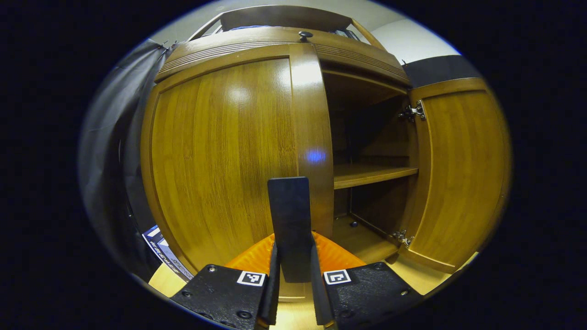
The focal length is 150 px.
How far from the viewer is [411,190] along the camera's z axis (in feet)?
0.88

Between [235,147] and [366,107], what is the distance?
1.423 ft

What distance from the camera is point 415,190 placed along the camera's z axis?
0.25 metres

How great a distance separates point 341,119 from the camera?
1.692 feet

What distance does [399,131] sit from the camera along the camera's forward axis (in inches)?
11.38

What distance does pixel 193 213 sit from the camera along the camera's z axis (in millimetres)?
137

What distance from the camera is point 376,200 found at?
0.43 meters

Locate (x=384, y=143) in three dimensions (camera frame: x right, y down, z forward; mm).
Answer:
(259, -78, 355)

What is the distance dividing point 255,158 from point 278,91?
81 millimetres

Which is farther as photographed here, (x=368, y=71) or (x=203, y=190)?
(x=368, y=71)

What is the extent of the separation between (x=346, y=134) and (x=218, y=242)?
1.791 ft

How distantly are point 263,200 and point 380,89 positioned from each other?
0.34 meters

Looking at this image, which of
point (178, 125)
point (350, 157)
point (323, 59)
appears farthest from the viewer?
point (350, 157)

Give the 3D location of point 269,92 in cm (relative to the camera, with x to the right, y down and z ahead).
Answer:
(-2.4, -8.7, 13.1)

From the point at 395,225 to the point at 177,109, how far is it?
0.56 metres

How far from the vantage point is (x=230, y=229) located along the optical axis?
13.9 centimetres

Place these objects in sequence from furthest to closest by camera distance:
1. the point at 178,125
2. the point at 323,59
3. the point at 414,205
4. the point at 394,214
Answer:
the point at 394,214 > the point at 414,205 > the point at 323,59 > the point at 178,125

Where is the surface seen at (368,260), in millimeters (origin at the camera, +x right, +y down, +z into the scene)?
(215, 298, 293)

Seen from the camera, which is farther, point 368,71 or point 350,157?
point 350,157

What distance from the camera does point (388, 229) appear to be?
0.36m

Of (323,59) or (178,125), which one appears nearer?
(178,125)

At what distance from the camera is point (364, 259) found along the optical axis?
0.988 feet

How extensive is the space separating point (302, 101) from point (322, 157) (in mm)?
64
